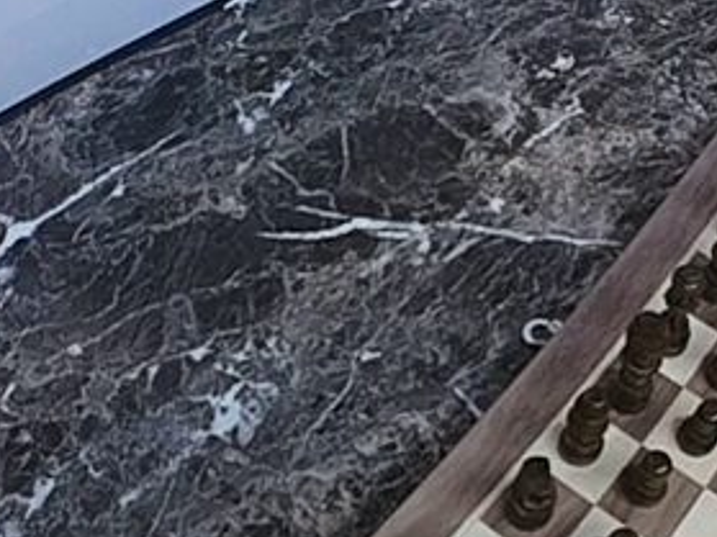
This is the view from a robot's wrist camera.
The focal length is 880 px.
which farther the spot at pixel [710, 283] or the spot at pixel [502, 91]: The spot at pixel [502, 91]
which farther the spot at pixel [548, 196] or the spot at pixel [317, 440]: The spot at pixel [548, 196]
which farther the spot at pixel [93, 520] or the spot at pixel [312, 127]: The spot at pixel [312, 127]
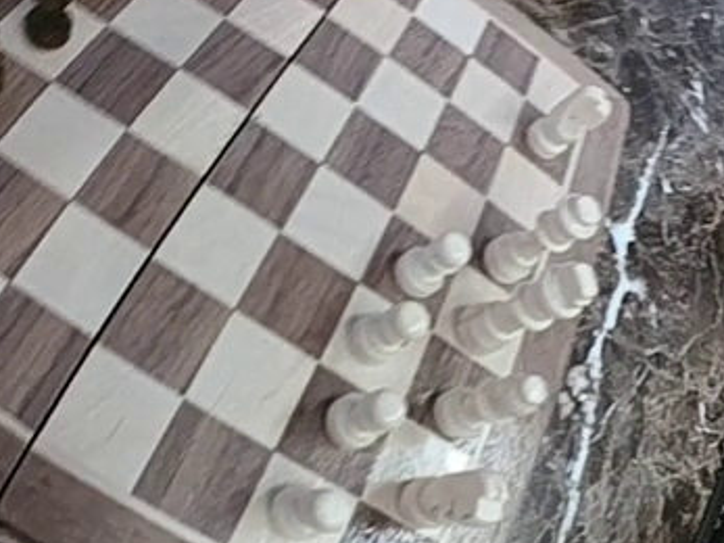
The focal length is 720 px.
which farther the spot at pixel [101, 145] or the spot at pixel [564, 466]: The spot at pixel [564, 466]
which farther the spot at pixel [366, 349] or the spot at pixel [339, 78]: The spot at pixel [339, 78]
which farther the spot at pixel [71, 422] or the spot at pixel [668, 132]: The spot at pixel [668, 132]
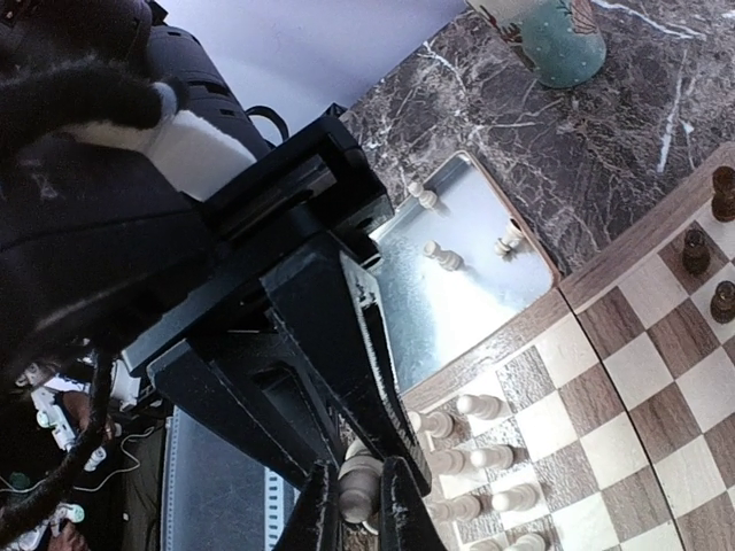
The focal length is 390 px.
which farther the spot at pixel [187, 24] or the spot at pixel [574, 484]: The spot at pixel [187, 24]
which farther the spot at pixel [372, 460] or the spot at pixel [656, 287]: The spot at pixel [656, 287]
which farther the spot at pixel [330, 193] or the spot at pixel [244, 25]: The spot at pixel [244, 25]
